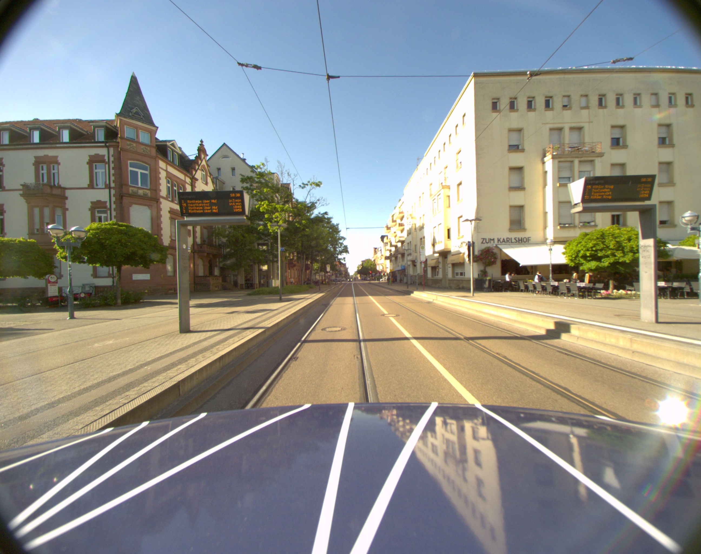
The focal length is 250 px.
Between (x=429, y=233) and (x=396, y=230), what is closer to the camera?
(x=429, y=233)

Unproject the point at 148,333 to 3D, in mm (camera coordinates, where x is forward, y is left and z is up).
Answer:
(7285, 6015, -1579)

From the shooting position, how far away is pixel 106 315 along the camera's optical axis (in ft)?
39.3

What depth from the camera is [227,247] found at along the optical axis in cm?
3089

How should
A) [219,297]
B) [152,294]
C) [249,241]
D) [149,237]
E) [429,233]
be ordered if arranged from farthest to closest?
[429,233]
[249,241]
[152,294]
[219,297]
[149,237]

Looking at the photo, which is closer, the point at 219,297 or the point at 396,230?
the point at 219,297

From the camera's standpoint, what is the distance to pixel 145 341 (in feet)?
20.3

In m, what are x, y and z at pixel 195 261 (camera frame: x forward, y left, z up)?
(28.60, 18.23, 2.14)

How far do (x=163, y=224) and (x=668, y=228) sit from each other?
45.4 metres

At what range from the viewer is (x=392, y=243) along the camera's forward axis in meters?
62.3

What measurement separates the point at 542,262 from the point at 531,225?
15.2 feet

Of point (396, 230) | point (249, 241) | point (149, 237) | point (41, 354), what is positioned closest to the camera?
point (41, 354)

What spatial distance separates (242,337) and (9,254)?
2049cm

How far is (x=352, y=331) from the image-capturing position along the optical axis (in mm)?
7673

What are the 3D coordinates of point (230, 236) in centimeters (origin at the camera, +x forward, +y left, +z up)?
(2984, 1468, 519)

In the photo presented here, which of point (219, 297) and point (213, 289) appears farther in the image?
point (213, 289)

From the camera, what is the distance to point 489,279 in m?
19.0

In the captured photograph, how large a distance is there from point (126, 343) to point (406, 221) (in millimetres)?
46593

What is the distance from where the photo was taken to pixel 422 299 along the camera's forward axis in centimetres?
1666

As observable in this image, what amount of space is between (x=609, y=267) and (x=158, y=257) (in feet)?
90.8

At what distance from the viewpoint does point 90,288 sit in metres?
21.2

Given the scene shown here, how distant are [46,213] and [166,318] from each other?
22508 millimetres

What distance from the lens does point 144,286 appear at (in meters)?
22.6
